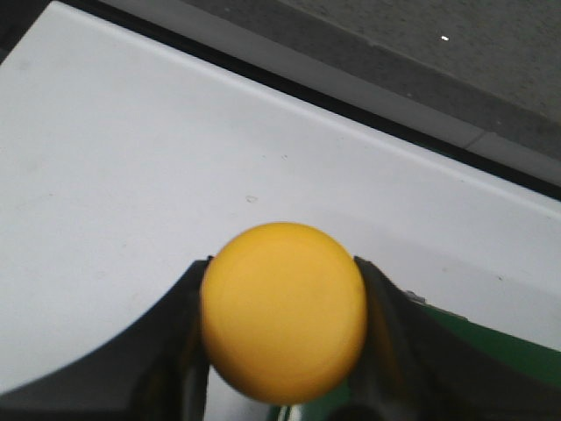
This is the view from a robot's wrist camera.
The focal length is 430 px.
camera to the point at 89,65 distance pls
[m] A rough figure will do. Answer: 0.38 metres
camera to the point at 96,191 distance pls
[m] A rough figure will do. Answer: 0.33 metres
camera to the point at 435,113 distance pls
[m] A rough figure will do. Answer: 0.38 metres
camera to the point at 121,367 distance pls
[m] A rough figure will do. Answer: 0.07 metres
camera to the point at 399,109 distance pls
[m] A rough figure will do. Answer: 0.39 metres
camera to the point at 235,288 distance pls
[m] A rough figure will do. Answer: 0.10 metres
